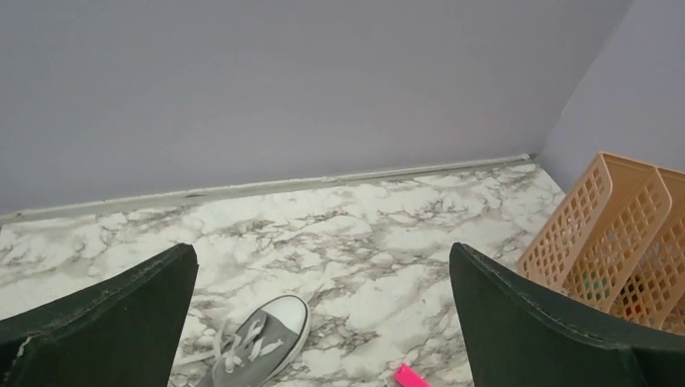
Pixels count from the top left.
Compute the depth of pixel (65,240) in camera coordinates. (Unit: centimetres) Write numbers in words.

Sixty-nine centimetres

What is the direct line distance between pixel (364,332) and pixel (278,165), in centimetres? Write numbers in words.

Thirty-six centimetres

What distance is pixel (536,368) from the camera at, in centimetres? Write numbers in words.

Eight centimetres

Could you check if pixel (494,112) is closer to the camera than 53 centimetres? True or false?

False

Which is nearest the camera out of pixel (364,332) and pixel (537,297)?

Pixel (537,297)

Of pixel (398,339) and pixel (278,165), which is a longer way from the camera?

Pixel (278,165)

How far is pixel (398,339) away from pixel (536,368), in centimetres? Write numbers in words.

Sixty-one centimetres

How far does pixel (494,112) sit from pixel (65,240), in centimetres? Write numbers in words.

Eighty-five centimetres

